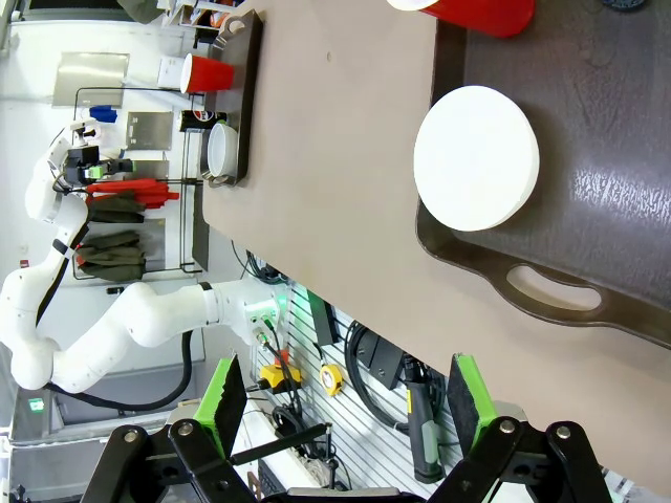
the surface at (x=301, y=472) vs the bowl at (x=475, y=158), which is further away surface at (x=301, y=472)
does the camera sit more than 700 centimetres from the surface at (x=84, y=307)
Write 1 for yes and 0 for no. 0
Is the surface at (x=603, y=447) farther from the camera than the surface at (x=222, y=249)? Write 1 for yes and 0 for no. 0
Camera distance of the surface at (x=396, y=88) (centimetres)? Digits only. 40.6
